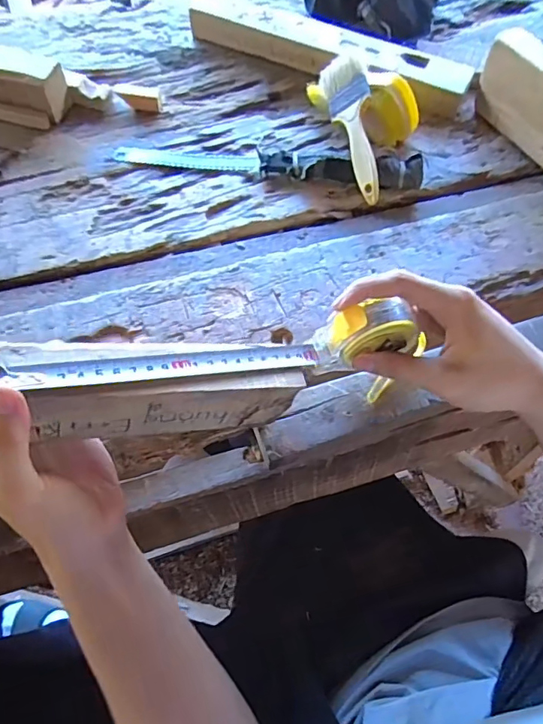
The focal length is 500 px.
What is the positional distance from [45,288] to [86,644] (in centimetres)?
31.6

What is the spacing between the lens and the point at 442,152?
1.886 ft

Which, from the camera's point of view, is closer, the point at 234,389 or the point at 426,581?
the point at 234,389

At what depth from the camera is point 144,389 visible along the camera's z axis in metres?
0.299

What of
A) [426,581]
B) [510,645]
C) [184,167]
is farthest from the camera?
[184,167]

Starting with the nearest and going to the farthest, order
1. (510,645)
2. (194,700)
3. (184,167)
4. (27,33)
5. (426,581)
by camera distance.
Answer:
(194,700)
(510,645)
(426,581)
(184,167)
(27,33)

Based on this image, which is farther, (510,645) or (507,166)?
(507,166)

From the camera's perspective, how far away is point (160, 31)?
2.262 feet

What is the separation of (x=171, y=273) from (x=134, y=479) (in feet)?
0.660

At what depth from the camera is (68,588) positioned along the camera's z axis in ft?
0.963

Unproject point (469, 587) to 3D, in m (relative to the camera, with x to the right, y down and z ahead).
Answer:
(0.195, 0.224, 0.466)

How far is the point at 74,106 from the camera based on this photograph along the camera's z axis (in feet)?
1.988

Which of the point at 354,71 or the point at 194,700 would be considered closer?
the point at 194,700

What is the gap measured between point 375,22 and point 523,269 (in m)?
0.414

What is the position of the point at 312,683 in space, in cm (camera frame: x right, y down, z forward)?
(3.3, 26.2, 37.6)

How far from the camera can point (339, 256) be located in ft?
1.614

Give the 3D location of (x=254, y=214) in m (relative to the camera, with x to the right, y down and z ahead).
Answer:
(-0.017, -0.145, 0.522)

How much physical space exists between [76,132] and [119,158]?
0.063 m

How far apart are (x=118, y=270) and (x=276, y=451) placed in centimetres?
24.1

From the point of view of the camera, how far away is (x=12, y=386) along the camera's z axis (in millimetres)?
262

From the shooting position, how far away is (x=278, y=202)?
53.1cm

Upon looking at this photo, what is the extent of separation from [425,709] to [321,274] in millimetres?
376

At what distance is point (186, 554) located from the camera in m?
0.978
